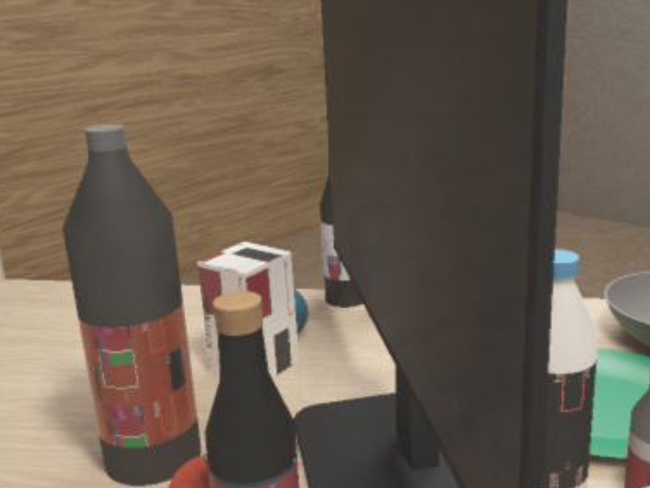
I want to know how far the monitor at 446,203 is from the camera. 46.2 cm.
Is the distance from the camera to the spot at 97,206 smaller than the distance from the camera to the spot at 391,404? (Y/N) Y.
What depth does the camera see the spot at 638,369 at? 82.1 cm.
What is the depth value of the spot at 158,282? 66.0 cm.
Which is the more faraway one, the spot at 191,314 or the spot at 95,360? The spot at 191,314.
